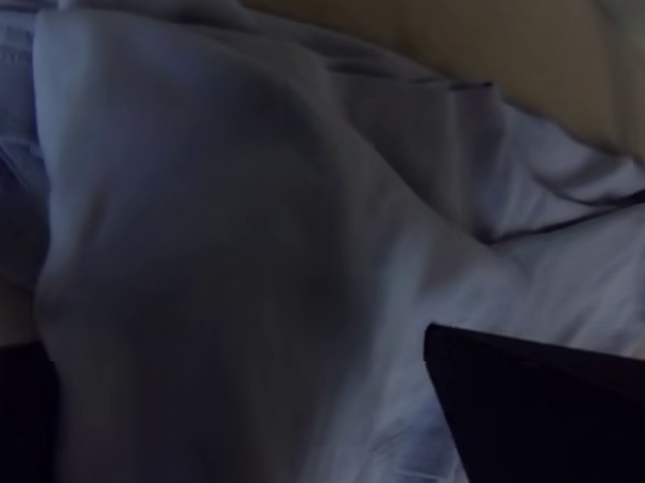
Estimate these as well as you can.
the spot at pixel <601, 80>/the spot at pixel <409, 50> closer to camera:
The spot at pixel <409, 50>.
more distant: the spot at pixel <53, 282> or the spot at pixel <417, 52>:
The spot at pixel <417, 52>.
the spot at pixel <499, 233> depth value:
20.0 centimeters.
